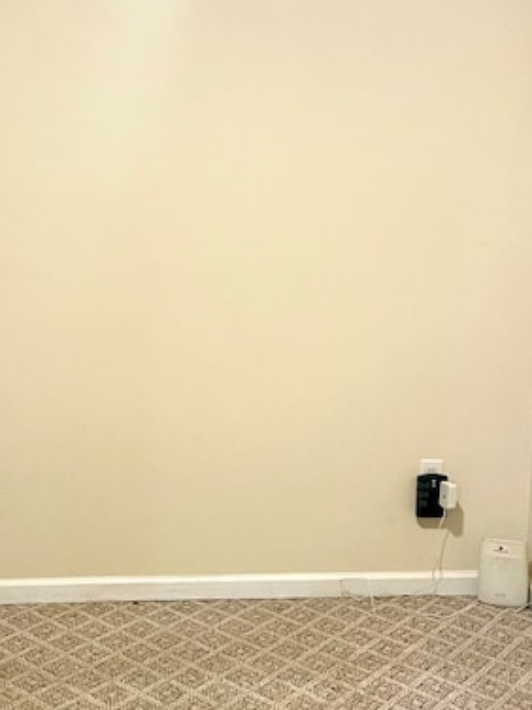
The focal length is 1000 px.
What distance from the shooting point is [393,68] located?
330 centimetres

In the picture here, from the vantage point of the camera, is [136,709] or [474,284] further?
[474,284]

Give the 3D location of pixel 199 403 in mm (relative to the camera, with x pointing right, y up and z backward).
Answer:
(-228, -167, -3384)

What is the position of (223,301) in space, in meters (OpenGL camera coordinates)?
(-0.14, 0.17, -3.35)

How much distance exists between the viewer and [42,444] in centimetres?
335

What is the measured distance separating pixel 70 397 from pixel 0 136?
0.86 metres

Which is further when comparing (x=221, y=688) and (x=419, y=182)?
(x=419, y=182)

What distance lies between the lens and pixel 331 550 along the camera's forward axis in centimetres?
349

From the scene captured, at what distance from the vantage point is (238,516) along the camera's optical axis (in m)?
3.44

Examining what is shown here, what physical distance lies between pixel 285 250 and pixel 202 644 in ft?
4.31

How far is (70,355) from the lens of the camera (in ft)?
10.9

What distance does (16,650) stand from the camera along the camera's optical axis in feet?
9.94

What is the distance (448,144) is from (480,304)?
1.75ft

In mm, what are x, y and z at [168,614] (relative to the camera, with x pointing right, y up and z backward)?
(-330, -883, -3312)

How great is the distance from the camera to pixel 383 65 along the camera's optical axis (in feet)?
10.8

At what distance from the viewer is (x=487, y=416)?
347 centimetres

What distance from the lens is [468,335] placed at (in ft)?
11.2

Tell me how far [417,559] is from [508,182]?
4.32 feet

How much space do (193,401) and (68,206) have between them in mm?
752

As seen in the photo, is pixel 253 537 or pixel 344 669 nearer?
pixel 344 669

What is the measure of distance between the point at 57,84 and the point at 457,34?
127cm
